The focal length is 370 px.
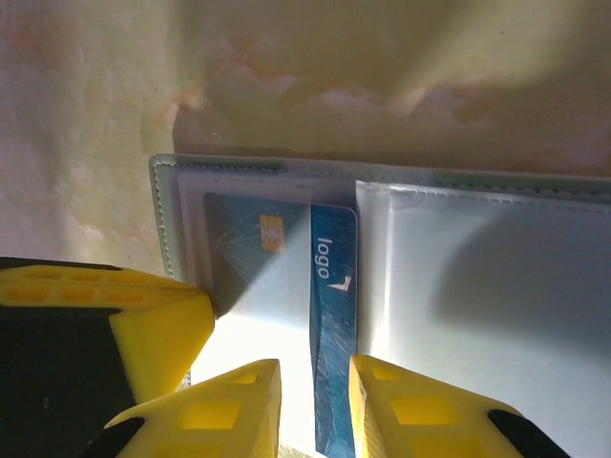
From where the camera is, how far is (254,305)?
12.1 centimetres

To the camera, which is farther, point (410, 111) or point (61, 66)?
point (61, 66)

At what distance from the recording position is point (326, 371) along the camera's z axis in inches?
4.40

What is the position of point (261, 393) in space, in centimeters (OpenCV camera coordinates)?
(-0.9, 3.2, 7.1)

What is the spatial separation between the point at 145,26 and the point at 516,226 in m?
0.132

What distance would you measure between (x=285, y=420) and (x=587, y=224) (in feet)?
0.365

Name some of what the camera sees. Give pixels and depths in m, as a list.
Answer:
- green table (94,94): 0.154 m
- blue credit card (333,315): 0.104 m
- open card holder (496,286): 0.083 m

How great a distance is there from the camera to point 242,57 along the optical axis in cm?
10.9

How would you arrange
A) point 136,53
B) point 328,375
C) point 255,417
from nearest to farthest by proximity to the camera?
point 255,417
point 328,375
point 136,53

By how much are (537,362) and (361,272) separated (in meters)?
0.045

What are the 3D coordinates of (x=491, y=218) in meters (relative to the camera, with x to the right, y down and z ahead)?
(0.040, -0.002, 0.081)

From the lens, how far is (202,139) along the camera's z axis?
0.127 meters

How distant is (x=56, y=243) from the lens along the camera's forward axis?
215 mm

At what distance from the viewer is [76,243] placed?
20.0 cm

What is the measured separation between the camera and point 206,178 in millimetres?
120

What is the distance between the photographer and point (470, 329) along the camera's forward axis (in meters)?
0.089

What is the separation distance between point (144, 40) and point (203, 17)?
0.031 m

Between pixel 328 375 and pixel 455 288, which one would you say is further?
pixel 328 375
